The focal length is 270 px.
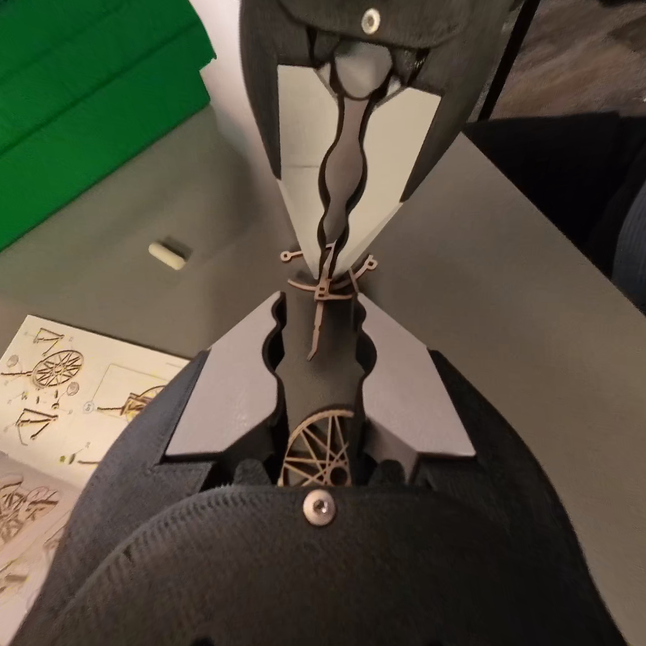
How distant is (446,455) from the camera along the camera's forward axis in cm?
6.3

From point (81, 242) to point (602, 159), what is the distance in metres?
0.48

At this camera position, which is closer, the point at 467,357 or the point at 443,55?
the point at 443,55

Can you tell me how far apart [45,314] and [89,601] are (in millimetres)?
244

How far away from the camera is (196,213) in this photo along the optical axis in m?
0.21

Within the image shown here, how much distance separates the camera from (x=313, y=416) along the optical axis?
15.3cm

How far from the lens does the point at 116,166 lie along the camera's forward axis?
0.24 meters

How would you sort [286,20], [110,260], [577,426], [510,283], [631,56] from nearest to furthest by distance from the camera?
[286,20] < [577,426] < [510,283] < [110,260] < [631,56]

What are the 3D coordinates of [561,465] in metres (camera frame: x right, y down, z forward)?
(0.118, 0.070, 0.134)

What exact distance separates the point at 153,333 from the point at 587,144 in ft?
1.44

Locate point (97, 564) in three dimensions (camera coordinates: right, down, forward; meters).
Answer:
(-0.039, 0.041, 0.046)

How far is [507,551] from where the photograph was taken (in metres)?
0.04

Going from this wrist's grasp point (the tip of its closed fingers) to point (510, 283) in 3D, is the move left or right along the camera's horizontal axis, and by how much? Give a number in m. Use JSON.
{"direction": "right", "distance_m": 0.113}

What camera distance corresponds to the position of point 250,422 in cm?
7.0

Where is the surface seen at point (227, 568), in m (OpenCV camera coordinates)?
(-0.015, 0.039, 0.043)

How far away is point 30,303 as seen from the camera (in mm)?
208

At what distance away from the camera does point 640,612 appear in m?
0.12

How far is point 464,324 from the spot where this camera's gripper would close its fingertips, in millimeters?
86

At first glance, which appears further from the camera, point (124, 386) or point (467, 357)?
point (124, 386)

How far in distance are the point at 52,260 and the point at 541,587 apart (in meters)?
0.32

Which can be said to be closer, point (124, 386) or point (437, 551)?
point (437, 551)

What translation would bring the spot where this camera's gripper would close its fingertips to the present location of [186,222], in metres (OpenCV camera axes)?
(-0.107, -0.063, 0.060)

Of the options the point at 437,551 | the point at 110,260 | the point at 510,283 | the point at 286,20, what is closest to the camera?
the point at 437,551

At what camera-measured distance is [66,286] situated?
0.21m

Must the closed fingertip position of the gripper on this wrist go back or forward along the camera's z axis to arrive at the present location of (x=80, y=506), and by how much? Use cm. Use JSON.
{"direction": "back", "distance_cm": 9.9}

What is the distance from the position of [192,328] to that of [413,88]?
0.17m

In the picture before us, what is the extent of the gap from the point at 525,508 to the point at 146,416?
89mm
